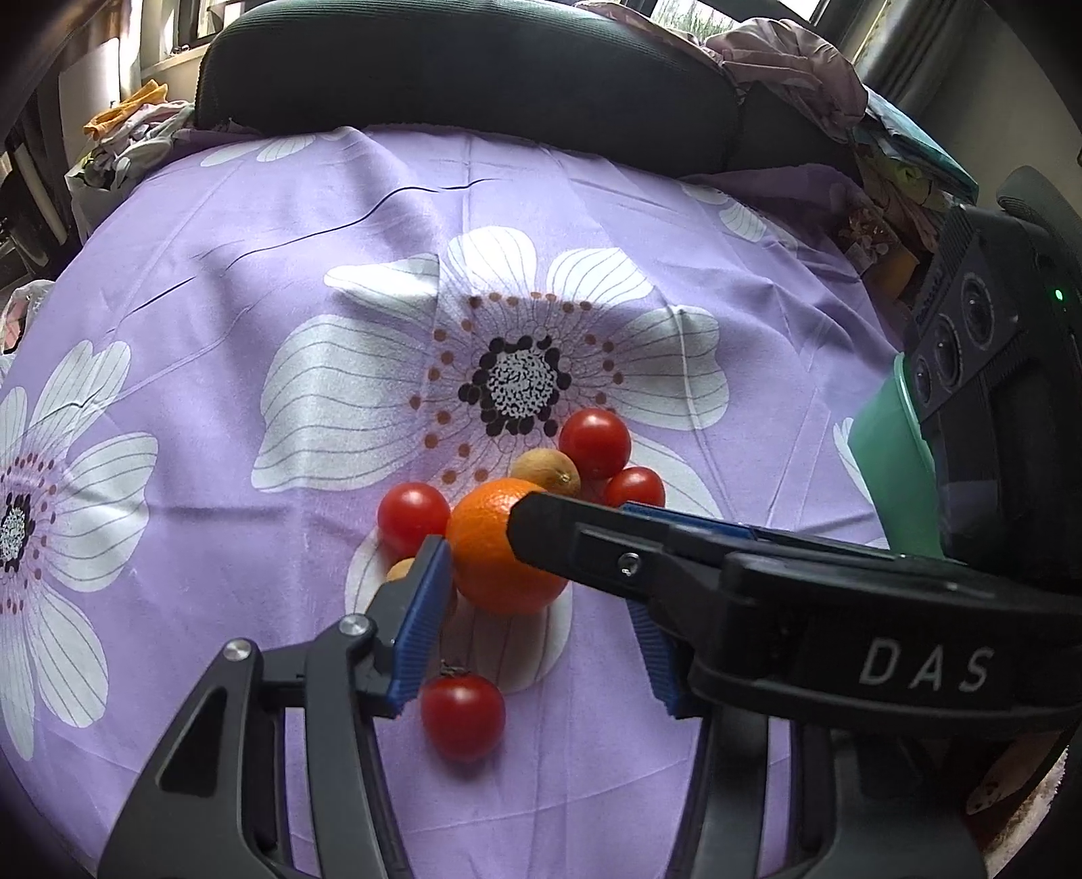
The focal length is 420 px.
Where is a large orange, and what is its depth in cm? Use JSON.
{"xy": [494, 581], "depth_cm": 11.5}
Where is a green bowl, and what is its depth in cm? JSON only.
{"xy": [888, 447], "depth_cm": 17.5}
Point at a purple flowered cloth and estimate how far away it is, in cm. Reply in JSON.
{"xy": [295, 328], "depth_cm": 14.8}
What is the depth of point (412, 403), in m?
0.164
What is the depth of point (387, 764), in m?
0.095
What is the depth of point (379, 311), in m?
0.165
